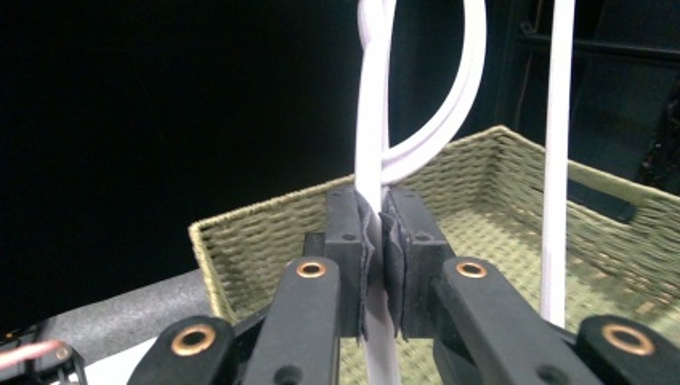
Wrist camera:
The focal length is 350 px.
1. Which one's nearer, the point at 648,233 or the point at 398,308?
The point at 398,308 is nearer the lens.
2. How far is the point at 263,37 from where the picture was taken in m?
Close to 0.868 meters.
3. What's the spatial distance between the point at 502,355 and the point at 639,116 in m?
Estimated: 1.452 meters.
4. what is distance of the point at 231,151 to the camera
(in m)
The depth is 0.996 meters.
5. How far back from the lens is the point at 536,113 in m?
I'd estimate 1.198 meters.
6. Please report the distance between the lens and the point at 639,116. (in m)
1.119 meters, roughly.
7. What distance is the point at 502,355 from the camera at in m?
The depth is 0.050 meters.
